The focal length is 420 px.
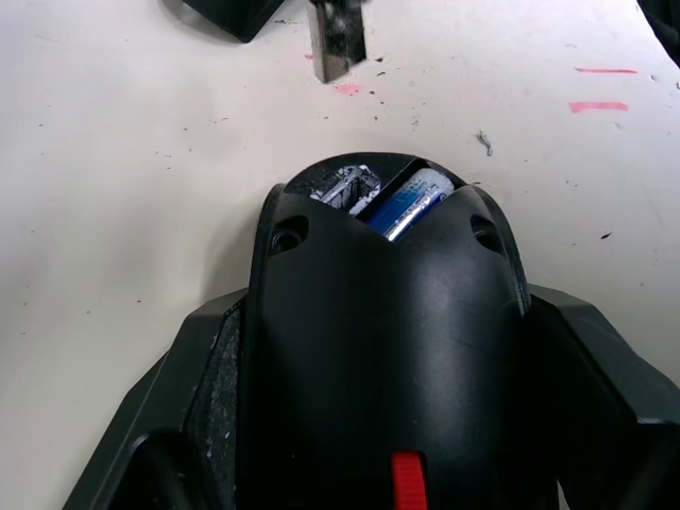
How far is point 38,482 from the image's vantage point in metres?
0.084

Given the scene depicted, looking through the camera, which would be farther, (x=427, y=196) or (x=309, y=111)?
(x=309, y=111)

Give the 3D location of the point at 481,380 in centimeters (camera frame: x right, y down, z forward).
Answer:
(2.6, 2.2, 7.5)

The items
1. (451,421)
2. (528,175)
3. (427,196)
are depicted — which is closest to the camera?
(451,421)

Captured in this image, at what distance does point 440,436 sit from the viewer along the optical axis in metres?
0.070

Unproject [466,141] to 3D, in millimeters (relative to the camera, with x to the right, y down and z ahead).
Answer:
(45, -41, 148)

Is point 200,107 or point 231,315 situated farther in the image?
point 200,107

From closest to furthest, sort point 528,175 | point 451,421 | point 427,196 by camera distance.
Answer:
point 451,421 → point 427,196 → point 528,175

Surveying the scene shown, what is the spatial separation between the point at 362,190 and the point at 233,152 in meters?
0.053

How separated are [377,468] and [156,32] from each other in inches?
6.72

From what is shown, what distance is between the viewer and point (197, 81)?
14.8cm

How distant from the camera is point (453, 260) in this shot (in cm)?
8.5

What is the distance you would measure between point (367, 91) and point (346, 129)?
22 millimetres

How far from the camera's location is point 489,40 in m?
0.174

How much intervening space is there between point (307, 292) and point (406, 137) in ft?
0.288

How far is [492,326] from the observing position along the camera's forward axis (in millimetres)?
80

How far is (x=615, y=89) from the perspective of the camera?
0.533ft

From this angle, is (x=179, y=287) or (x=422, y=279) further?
(x=179, y=287)

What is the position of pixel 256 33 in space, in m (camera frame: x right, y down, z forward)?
(-0.034, -0.092, 0.169)

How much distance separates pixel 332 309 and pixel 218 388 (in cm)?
2.4

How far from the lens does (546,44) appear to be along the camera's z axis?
0.576 ft

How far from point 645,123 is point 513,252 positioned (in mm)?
108

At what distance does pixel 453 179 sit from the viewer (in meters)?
0.107
